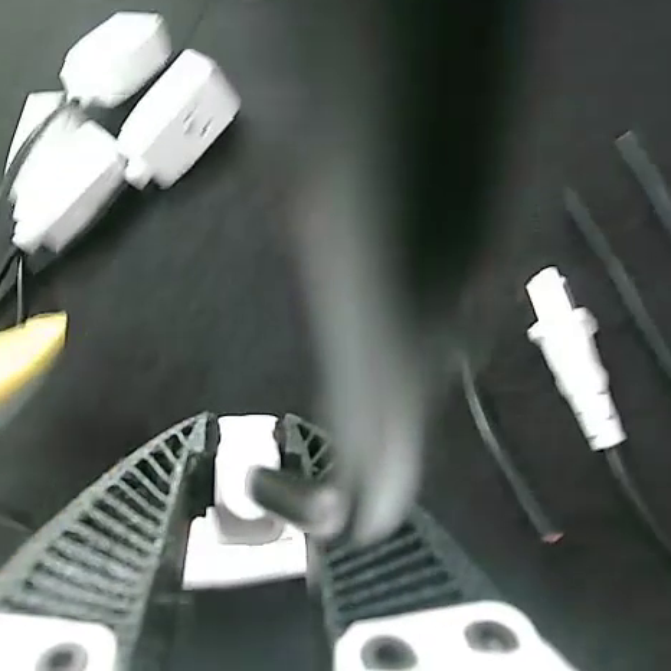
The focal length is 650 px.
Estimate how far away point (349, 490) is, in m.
0.097
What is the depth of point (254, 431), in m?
0.122
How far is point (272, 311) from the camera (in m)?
0.233
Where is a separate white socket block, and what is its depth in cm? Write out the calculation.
Location: (79, 174)
Opposite edges: (18, 247), (111, 137)
Size in the image = sqrt((111 - 18)**2 + (247 - 137)**2) = 144 px
Real size ~ 6.0 cm
Distance = focal length * real size / size in the image = 650 * 6.0 / 144 = 27.1 cm
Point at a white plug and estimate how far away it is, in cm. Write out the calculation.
Location: (192, 102)
Opposite edges: (127, 177), (221, 71)
Size in the image = sqrt((221 - 127)**2 + (177 - 71)**2) = 142 px
Real size ~ 5.7 cm
Distance = focal length * real size / size in the image = 650 * 5.7 / 142 = 26.1 cm
